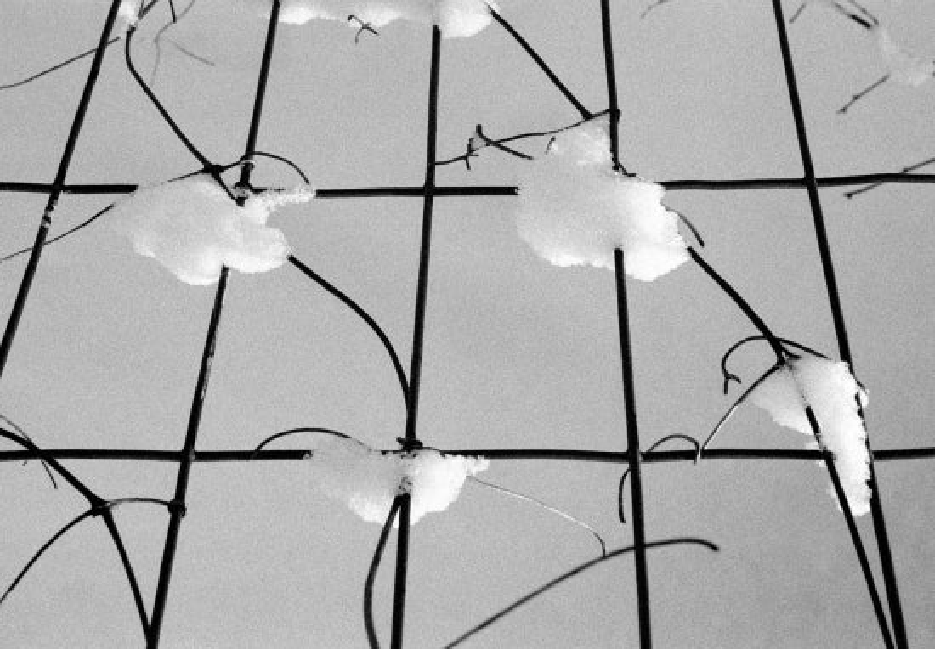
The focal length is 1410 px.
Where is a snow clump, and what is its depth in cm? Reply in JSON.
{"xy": [204, 228], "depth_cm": 79.7}
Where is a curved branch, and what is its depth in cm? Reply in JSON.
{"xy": [362, 316], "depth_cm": 77.0}
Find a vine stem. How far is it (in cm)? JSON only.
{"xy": [740, 303], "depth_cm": 76.5}
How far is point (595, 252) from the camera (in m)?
0.771
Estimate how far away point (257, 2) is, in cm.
93.4
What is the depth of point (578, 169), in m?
0.790
